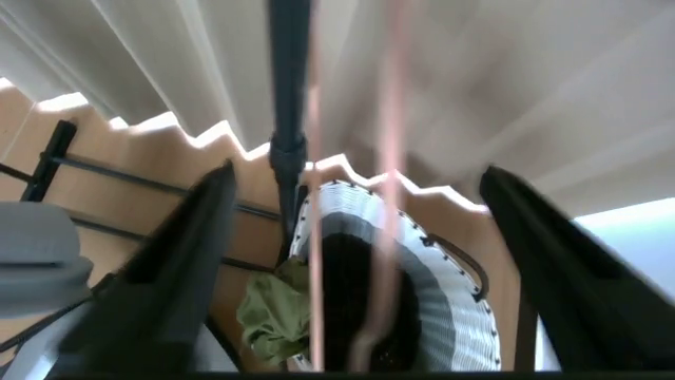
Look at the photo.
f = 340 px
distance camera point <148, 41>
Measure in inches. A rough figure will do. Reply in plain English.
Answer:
Point <148, 41> sits about 24 inches away.
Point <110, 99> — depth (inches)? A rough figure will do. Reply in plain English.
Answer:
Its depth is about 33 inches.
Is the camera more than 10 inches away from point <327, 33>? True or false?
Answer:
true
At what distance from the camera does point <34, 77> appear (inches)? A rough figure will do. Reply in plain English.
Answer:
32 inches.
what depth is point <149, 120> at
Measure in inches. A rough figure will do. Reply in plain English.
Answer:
I'd say 39 inches.
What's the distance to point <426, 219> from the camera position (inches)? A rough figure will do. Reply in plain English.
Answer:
Estimated at 44 inches.
